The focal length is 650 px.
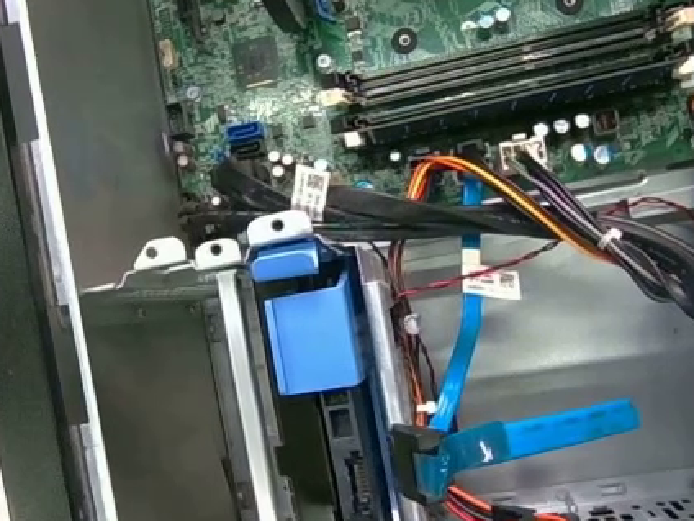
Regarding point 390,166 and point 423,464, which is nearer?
point 423,464

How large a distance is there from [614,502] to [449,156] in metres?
0.18

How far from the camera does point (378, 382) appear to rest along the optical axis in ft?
0.58

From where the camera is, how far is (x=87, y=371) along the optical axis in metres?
0.17

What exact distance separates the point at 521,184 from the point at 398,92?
7.4cm

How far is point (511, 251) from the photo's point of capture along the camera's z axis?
27.3 cm

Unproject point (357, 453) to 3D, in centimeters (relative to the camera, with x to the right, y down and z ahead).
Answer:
(0.3, 5.2, 17.4)

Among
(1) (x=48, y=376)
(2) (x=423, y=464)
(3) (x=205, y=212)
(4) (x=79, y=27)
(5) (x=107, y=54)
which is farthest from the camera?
(3) (x=205, y=212)

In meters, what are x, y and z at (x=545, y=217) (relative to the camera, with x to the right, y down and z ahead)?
(0.074, -0.016, 0.247)

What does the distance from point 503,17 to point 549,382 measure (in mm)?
171

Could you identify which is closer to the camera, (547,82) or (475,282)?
(475,282)

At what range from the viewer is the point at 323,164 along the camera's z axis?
0.31 m

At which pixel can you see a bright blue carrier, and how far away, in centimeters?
[313,328], 16.9 centimeters

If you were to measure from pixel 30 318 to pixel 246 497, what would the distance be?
0.19 m

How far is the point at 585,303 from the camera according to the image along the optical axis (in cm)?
31.3

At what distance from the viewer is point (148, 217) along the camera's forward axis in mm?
259

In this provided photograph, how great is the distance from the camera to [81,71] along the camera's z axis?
0.23m

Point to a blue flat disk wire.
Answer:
(436, 459)

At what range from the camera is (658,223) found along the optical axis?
0.30 metres
